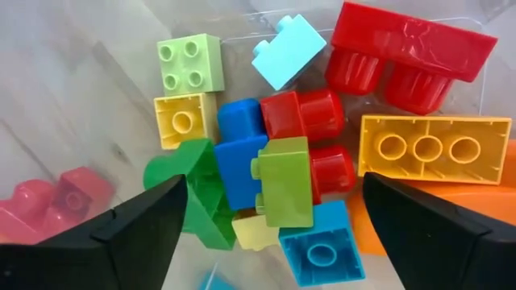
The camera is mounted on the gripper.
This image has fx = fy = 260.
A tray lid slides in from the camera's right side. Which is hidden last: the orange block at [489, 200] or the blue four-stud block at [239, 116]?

the blue four-stud block

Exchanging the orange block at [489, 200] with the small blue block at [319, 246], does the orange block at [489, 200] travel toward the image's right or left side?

left

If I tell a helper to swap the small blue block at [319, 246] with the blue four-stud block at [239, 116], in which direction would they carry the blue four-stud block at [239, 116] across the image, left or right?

right

